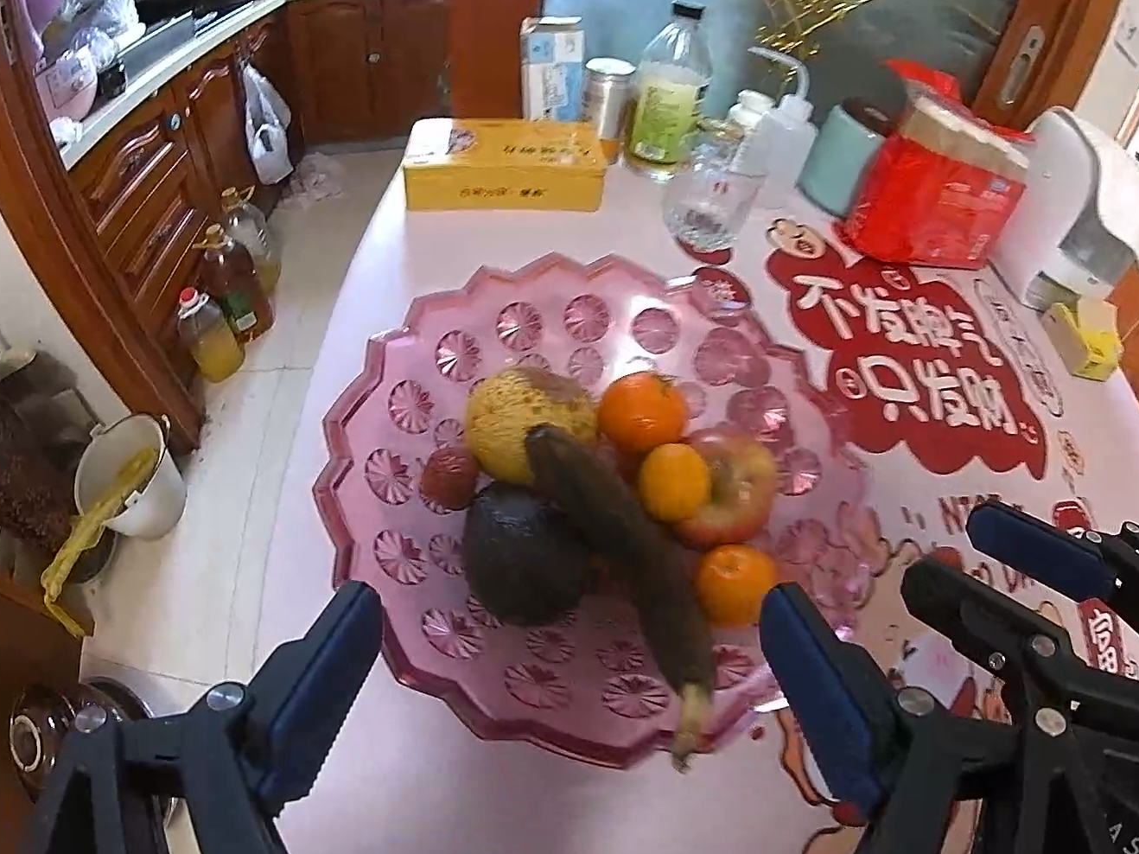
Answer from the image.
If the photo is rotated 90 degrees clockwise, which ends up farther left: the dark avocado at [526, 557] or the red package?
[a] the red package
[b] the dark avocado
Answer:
b
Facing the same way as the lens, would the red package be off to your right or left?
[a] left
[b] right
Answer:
b
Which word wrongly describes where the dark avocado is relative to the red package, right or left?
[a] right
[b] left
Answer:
a
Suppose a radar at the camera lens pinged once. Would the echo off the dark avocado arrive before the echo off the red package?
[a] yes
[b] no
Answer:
a
